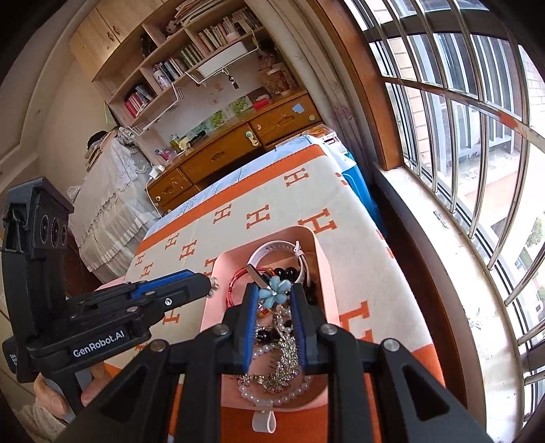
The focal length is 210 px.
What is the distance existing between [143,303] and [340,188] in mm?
287

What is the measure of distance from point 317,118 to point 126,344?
1091 millimetres

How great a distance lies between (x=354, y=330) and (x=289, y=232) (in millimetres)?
120

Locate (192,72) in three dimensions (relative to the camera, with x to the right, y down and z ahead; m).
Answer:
(-0.490, -0.985, 0.907)

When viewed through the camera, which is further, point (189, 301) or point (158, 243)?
point (158, 243)

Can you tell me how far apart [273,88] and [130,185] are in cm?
120.4

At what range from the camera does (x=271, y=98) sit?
102.9cm

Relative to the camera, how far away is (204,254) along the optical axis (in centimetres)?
36.6

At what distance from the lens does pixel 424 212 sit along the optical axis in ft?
1.878

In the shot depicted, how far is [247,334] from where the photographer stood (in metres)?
0.076

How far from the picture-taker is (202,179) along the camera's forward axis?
1.178m

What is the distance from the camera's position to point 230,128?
96.3 cm

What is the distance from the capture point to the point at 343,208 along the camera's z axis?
26.7cm

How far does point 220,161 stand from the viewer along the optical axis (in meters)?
1.092

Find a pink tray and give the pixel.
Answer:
(327, 273)

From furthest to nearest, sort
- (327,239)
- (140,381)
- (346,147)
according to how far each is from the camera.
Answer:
(346,147)
(327,239)
(140,381)

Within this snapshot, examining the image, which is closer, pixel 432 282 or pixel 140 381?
pixel 140 381

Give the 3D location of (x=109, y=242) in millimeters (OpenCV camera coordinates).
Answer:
(-1430, 70, 1400)
